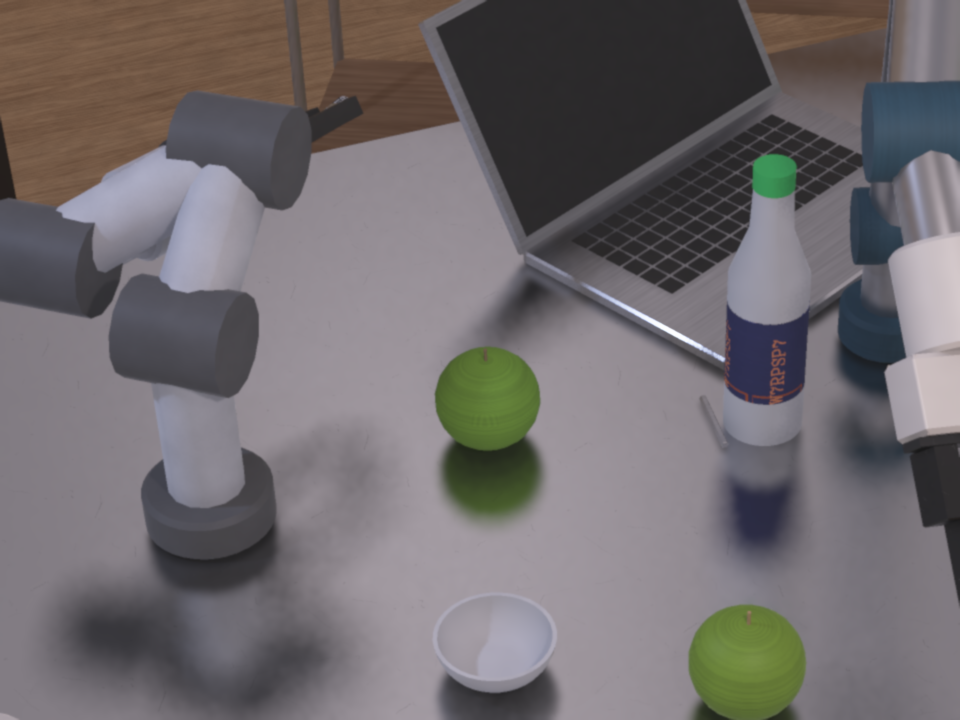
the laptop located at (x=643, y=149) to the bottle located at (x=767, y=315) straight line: 0.38 metres
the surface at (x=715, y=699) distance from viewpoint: 1.49 metres
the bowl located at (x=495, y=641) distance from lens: 1.58 metres
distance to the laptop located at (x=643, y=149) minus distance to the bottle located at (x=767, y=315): 0.35 metres
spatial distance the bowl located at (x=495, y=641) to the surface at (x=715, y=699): 0.17 metres
